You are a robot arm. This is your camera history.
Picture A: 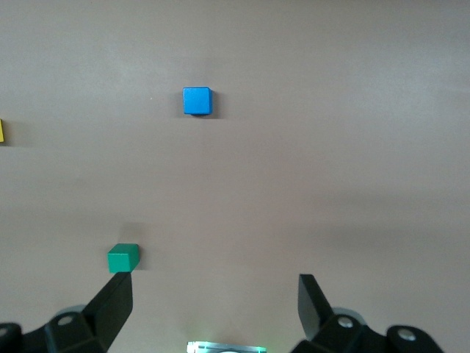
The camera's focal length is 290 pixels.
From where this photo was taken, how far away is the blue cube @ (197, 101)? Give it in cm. 53.4
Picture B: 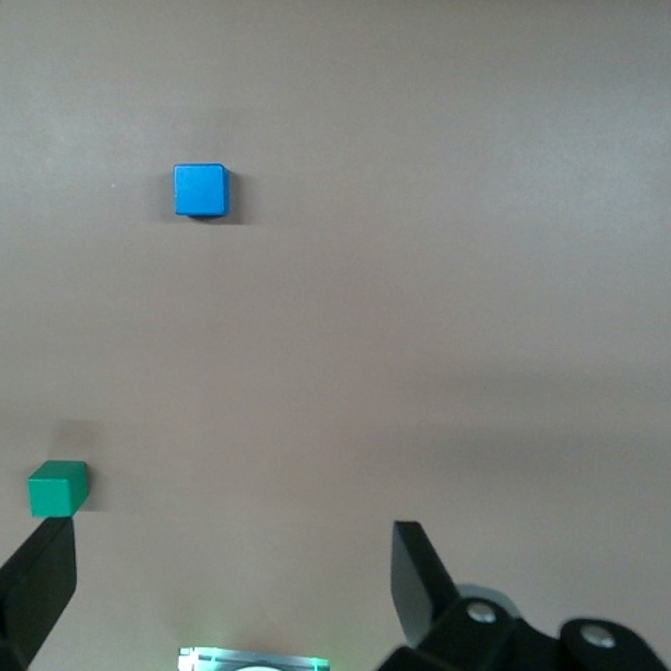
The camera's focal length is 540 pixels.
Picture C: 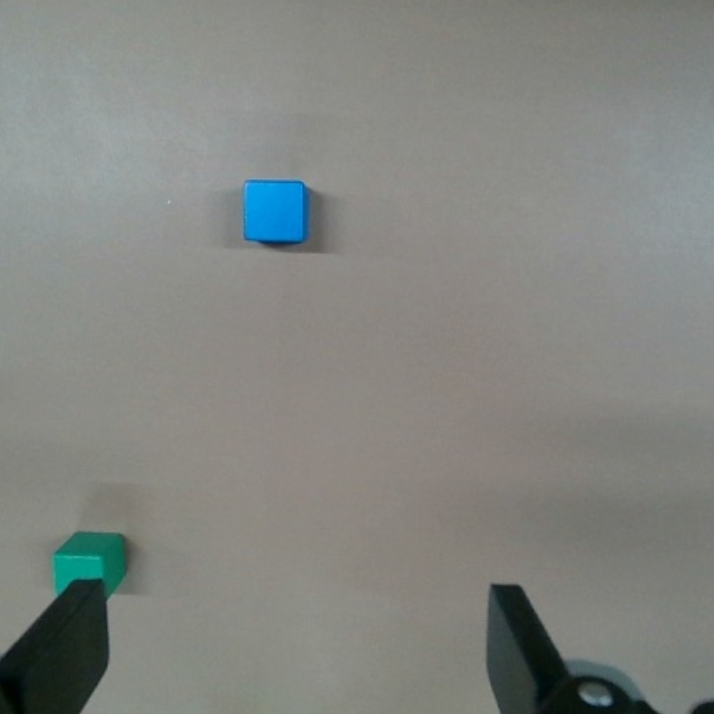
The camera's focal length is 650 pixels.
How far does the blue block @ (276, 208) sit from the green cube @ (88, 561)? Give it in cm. 37.0
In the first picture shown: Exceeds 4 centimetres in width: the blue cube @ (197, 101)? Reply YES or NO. YES.
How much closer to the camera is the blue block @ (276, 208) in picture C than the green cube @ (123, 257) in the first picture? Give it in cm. 8.1
